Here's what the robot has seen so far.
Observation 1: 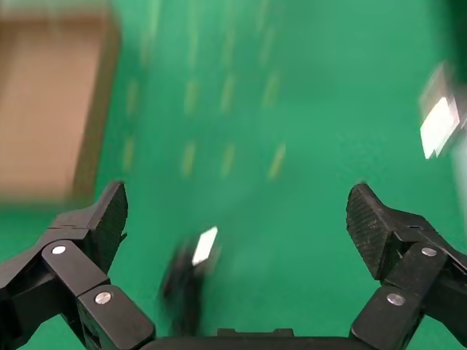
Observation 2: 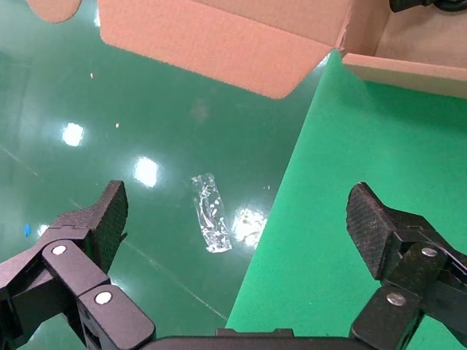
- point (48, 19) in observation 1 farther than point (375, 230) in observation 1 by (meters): 0.237
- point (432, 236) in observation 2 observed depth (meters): 0.120
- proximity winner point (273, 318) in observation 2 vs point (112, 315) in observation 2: point (112, 315) in observation 2
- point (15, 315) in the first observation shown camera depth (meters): 0.091
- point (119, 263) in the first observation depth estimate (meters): 0.316
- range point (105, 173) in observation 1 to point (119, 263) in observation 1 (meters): 0.092
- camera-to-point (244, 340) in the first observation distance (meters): 0.073
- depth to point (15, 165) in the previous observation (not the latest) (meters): 0.345
